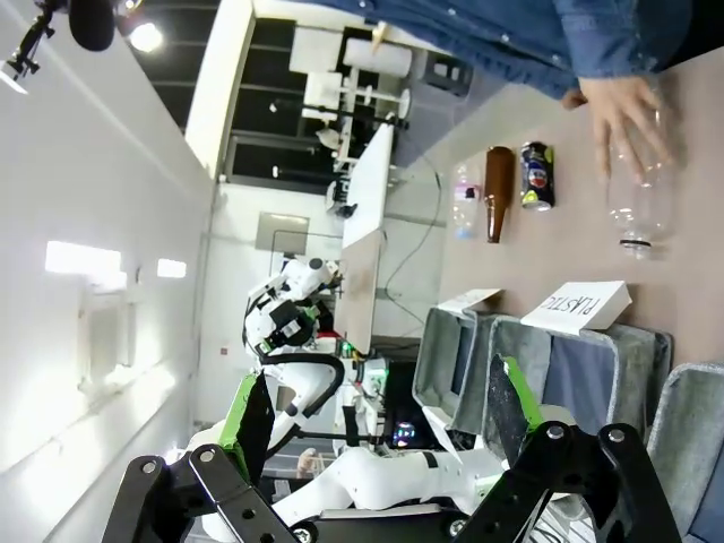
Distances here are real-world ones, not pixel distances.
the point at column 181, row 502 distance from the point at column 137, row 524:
2.2cm
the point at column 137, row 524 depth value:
7.3cm
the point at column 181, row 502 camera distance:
9.5cm
